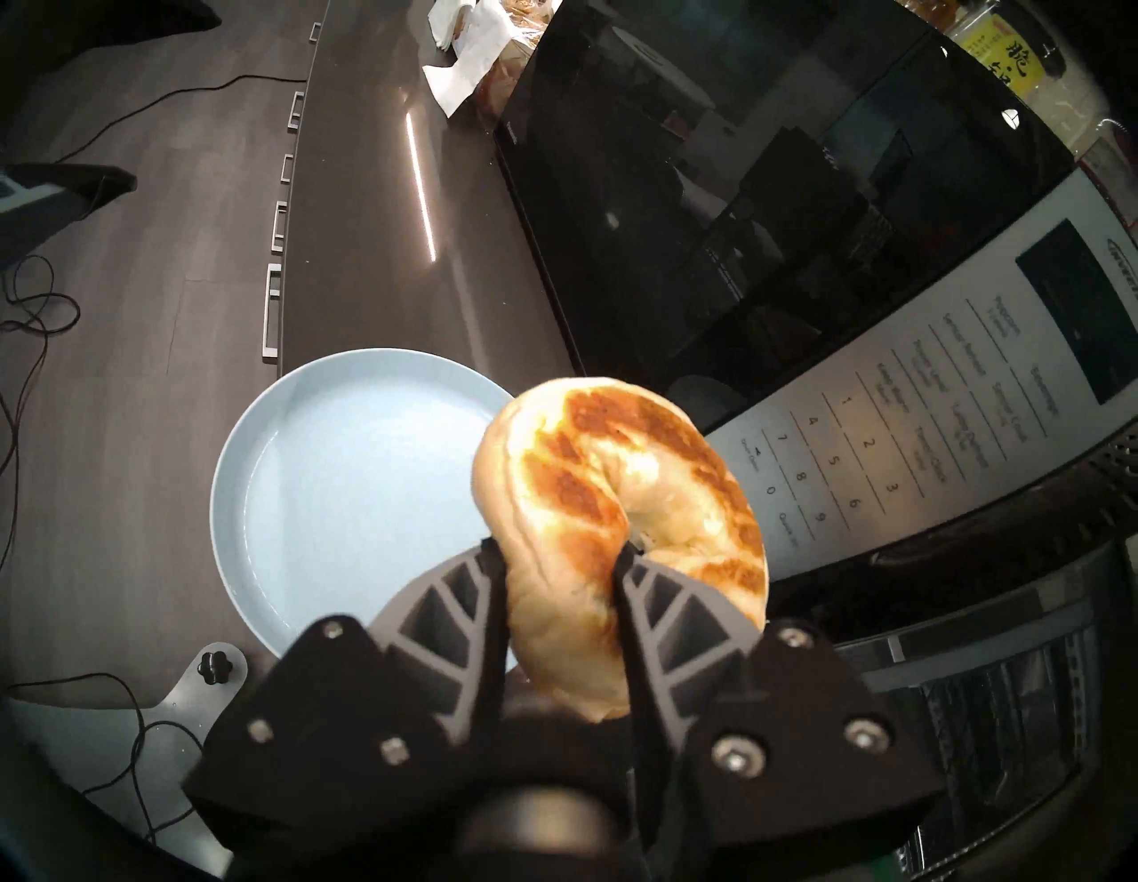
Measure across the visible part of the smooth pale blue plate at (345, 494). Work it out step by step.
Actual size: about 17.5 cm
Edges: (220, 576), (490, 380)
Apparent size = sqrt((490 - 220)^2 + (576 - 380)^2) = 334 px
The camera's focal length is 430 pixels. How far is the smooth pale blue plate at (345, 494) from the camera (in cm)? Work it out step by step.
Distance from the camera = focal length * actual size / apparent size = 430 * 17.5 / 334 = 22.5 cm
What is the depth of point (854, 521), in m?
0.177
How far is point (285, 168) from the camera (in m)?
1.433
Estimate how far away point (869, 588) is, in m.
0.186
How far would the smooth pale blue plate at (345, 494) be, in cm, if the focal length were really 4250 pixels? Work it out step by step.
Distance from the camera = focal length * actual size / apparent size = 4250 * 17.5 / 334 = 222.7 cm
